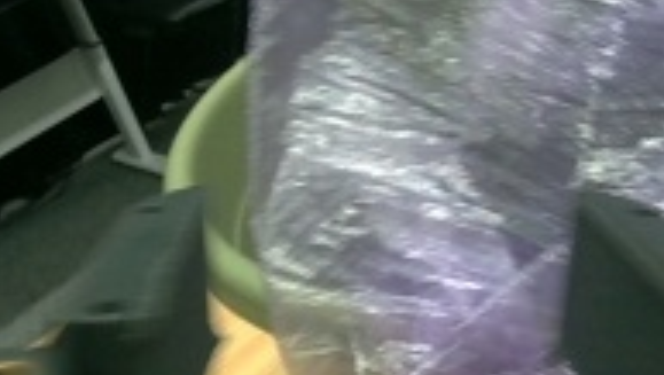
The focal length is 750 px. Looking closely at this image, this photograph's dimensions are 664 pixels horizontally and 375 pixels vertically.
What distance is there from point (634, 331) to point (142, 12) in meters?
2.106

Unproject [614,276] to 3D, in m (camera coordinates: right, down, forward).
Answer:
(0.035, 0.011, 0.092)

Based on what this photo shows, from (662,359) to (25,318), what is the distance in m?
1.809

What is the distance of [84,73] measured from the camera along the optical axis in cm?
210.6

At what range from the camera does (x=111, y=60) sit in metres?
2.173

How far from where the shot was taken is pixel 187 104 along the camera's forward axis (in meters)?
2.489

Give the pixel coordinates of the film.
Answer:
(634, 84)

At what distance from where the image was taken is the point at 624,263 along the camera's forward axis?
0.090m

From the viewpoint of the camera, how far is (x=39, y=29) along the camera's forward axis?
2117 millimetres

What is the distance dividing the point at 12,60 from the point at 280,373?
1.921 m

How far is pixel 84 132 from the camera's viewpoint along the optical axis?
91.69 inches

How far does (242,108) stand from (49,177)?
2187 millimetres

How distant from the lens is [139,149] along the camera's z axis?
218.2 cm

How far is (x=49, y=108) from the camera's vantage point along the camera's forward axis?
80.05 inches

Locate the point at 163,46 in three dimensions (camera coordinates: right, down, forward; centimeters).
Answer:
(-51.2, -42.5, 229.9)
